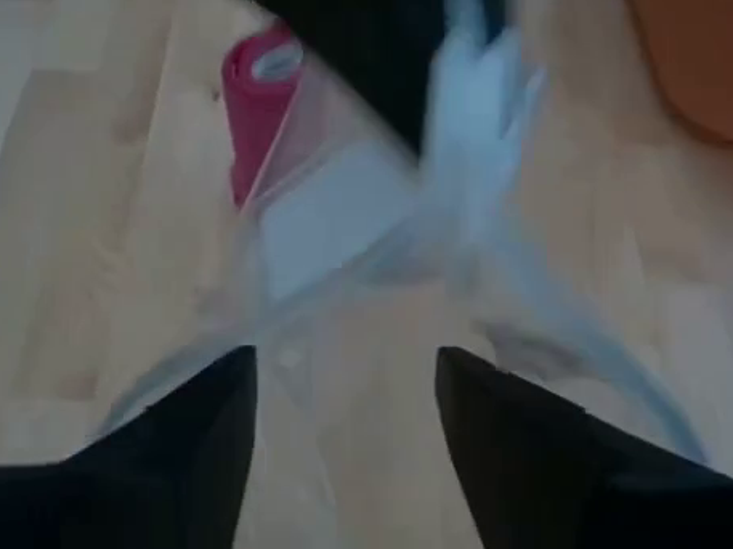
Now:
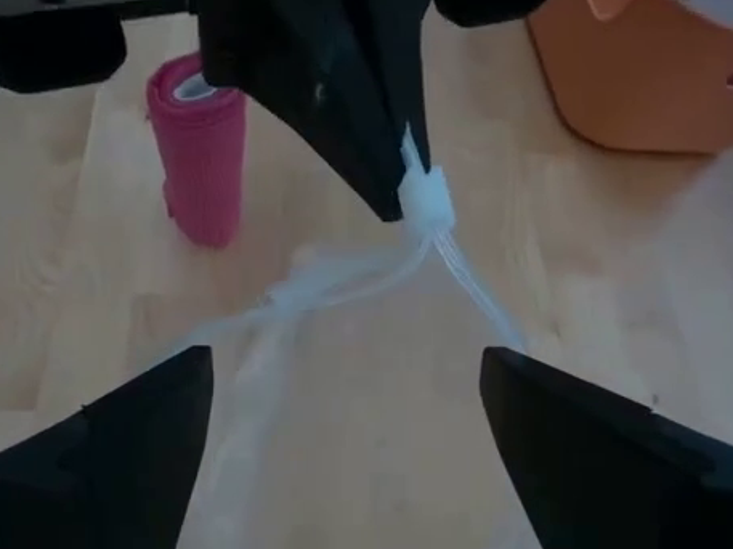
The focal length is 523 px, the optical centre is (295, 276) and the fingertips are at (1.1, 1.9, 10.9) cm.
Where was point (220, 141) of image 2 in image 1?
[295, 120]
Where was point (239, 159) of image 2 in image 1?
[314, 142]
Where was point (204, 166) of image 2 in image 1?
[276, 148]
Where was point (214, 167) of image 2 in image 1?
[288, 151]
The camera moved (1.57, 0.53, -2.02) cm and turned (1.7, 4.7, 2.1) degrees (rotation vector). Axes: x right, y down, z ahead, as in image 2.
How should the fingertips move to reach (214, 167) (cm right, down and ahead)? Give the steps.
In image 1: (288, 151)
Lens distortion: small
Corrected for the turn = (288, 151) rotated by (-1.7, -4.7, -2.1) degrees = (241, 168)
Disparity in x = 241 - 214 = 27 px
Pixels from centre = 241 - 295 = -54 px
Depth = (focal length · move right - pixels from centre · move ahead) / disparity = (523 · 1.57 - (-54) · (-2.02)) / 27 = (821.11 - 109.08) / 27 = 712.03 / 27 = 26.4 cm
Right of the camera = (x - centre x) · depth / focal length = (214 - 295) · 26.4 / 523 = -4.1 cm
Down from the camera = (y - centre y) · depth / focal length = (167 - 276) · 26.4 / 523 = -5.5 cm
From the fingertips = (right, down, depth) - fingertips = (-4.1, -5.5, 26.4) - (1.1, 1.9, 10.9) = (-5.2, -7.4, 15.5) cm
Would closing now pinch that exact spot? no
